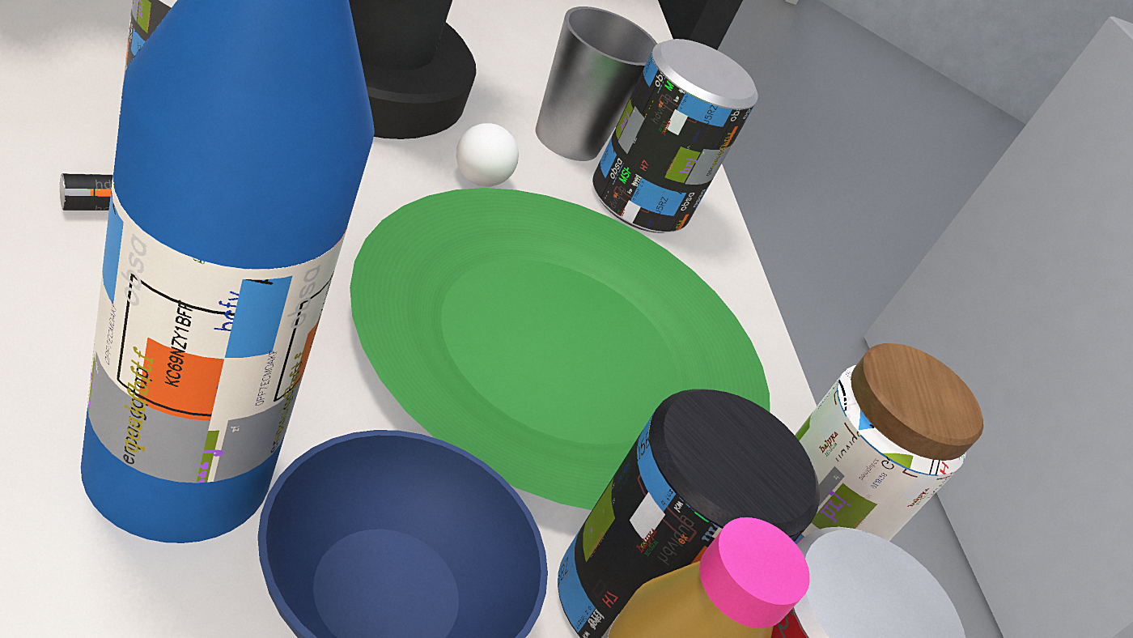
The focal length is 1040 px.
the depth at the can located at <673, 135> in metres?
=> Depth: 0.654 m.
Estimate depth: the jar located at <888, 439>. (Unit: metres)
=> Somewhere near 0.478 m.
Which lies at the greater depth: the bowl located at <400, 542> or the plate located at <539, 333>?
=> The farther one is the plate.
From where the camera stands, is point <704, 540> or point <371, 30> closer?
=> point <704, 540>
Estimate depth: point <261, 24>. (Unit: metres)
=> Its depth is about 0.287 m.
